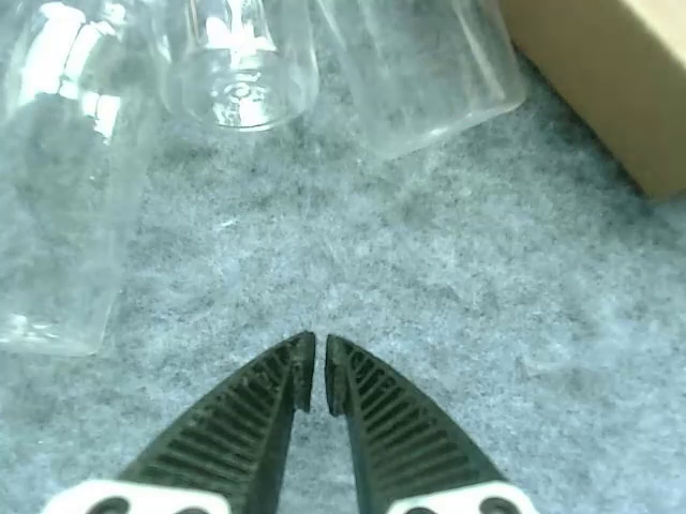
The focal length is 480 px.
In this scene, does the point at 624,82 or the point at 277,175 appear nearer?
the point at 624,82

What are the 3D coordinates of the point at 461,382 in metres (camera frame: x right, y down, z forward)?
(0.029, 0.034, 0.132)

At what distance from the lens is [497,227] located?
0.454ft

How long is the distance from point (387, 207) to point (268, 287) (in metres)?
0.041

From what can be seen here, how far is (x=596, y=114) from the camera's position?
136mm

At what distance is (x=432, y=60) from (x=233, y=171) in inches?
2.72

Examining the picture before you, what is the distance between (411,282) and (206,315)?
5.9cm

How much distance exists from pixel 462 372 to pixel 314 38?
0.358 feet

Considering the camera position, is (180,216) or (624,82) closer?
(624,82)

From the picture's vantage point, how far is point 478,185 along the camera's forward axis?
0.140m

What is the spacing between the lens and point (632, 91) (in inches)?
4.70

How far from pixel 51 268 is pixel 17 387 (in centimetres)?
3.4

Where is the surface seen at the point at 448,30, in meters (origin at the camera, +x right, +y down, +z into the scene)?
(0.029, -0.070, 0.149)

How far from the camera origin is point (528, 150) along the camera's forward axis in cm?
14.2

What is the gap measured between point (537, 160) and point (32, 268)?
0.150 metres

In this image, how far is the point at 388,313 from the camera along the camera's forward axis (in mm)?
135

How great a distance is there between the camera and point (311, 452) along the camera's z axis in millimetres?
130

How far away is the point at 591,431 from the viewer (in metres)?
0.129

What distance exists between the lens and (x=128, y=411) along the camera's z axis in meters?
0.134

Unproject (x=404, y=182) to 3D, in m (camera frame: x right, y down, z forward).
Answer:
(0.014, -0.022, 0.141)
